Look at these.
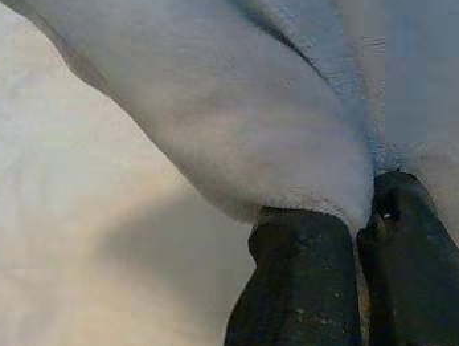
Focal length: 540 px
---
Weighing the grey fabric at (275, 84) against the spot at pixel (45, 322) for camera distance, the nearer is the grey fabric at (275, 84).
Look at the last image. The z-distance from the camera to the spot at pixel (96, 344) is 32.4cm.
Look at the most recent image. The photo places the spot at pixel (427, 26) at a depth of 9.3cm.
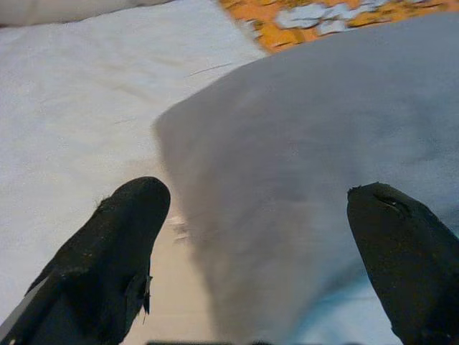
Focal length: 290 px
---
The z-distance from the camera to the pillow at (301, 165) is 16.9cm.
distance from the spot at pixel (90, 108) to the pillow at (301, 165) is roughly 43.1cm
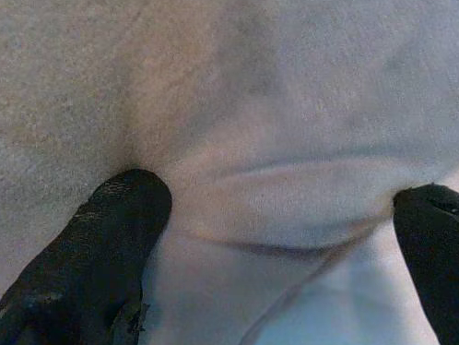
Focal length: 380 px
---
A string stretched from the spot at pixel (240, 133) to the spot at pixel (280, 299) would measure 5.4cm.
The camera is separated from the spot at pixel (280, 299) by 11.5cm.
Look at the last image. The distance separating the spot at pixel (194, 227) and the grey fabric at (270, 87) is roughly 4.1cm.
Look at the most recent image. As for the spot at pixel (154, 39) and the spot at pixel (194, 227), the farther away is the spot at pixel (194, 227).
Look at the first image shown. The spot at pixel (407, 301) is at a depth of 6.1cm.
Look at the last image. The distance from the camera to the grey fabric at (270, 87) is 8.5cm.
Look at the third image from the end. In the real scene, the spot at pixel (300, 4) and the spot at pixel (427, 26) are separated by 2.3cm, point to point.
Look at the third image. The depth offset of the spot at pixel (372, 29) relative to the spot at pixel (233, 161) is -2.0cm.
